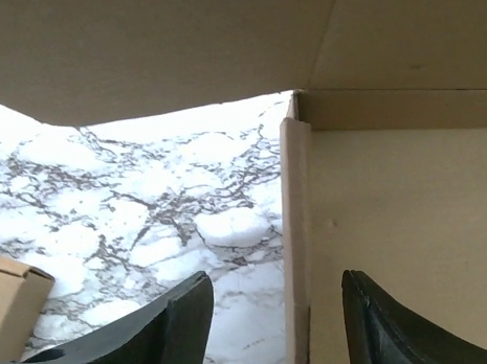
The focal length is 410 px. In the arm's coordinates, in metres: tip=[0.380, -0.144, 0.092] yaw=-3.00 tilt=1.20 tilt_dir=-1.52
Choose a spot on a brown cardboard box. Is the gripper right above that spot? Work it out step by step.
Brown cardboard box: pixel (455, 155)
Going straight down, the gripper lands at: (252, 307)
Error right in the image ≈ 0.109 m
Error up in the image ≈ 0.082 m
Image right, in the arm's axes = (cos(yaw), sin(yaw)) = (cos(-3.00), sin(-3.00)) = (-0.990, -0.141)
Image up, in the arm's axes = (-sin(yaw), cos(yaw)) = (0.141, -0.990)
Move = error right × image right + error up × image up = 0.109 × (-0.990, -0.141) + 0.082 × (0.141, -0.990) = (-0.096, -0.097) m
Target = tip + move = (0.380, -0.144) + (-0.096, -0.097) = (0.284, -0.241) m
Distance to move = √((-0.096)² + (-0.097)²) = 0.136 m
Lined up (within 0.02 m)? 0.136 ≥ 0.02, so no
